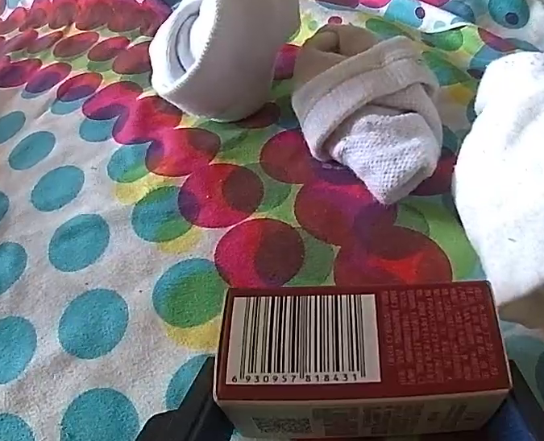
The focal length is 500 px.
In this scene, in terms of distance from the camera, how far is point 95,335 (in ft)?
0.468

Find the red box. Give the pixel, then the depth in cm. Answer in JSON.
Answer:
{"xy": [362, 354], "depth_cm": 9.8}

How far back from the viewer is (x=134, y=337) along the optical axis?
0.462ft

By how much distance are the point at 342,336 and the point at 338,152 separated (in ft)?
0.260

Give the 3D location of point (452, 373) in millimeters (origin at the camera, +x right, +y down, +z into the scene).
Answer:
(36, 31, 92)

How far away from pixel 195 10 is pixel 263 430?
0.147 metres

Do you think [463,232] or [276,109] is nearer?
[463,232]

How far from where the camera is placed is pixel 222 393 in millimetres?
96

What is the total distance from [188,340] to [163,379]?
1.4 cm

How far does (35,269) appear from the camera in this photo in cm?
16.2

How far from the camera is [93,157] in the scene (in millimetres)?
198

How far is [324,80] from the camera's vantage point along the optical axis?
0.162m

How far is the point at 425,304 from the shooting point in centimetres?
10.3

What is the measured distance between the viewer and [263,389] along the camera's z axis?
0.315ft

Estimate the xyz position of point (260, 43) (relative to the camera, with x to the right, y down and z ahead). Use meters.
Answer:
(-0.005, -0.062, 0.166)

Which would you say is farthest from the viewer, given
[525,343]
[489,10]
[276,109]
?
[489,10]

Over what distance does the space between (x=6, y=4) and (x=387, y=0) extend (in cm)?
29.0

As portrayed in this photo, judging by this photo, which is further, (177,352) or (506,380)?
(177,352)
